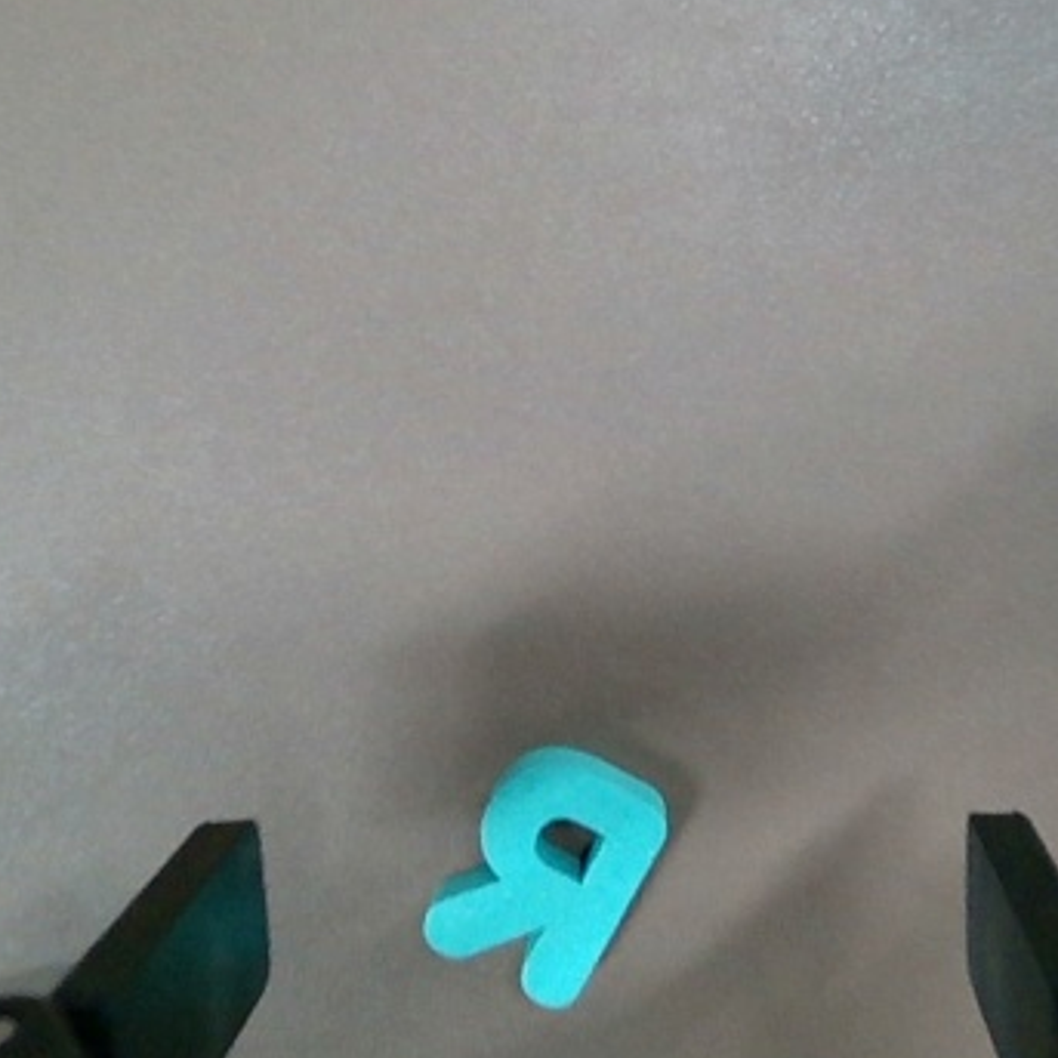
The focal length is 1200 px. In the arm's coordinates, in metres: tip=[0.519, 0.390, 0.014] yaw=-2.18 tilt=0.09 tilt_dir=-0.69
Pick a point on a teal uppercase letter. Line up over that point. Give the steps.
Teal uppercase letter: at (544, 896)
Where the gripper would land: (622, 805)
Gap right in the image ≈ -0.012 m
Gap up in the image ≈ -0.013 m
Image right, in the arm's axes = (cos(yaw), sin(yaw)) = (cos(-2.18), sin(-2.18)) = (-0.572, -0.820)
Image up, in the arm's axes = (-sin(yaw), cos(yaw)) = (0.820, -0.572)
Move = gap right × image right + gap up × image up = -0.012 × (-0.572, -0.820) + (-0.013) × (0.820, -0.572) = (-0.004, 0.017) m
Target = tip + move = (0.519, 0.390) + (-0.004, 0.017) = (0.515, 0.407) m
Length of the move = √((-0.004)² + 0.017²) = 0.017 m
Already lined up (within 0.02 m)? 0.017 < 0.02, so yes
